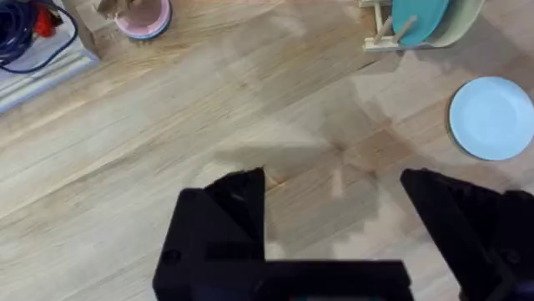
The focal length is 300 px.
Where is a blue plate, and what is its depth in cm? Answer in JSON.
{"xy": [492, 109], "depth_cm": 41.4}
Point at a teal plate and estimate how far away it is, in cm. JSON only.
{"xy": [415, 37], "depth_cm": 37.2}
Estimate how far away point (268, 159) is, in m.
0.419
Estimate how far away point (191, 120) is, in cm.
42.6
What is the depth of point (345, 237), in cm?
40.7
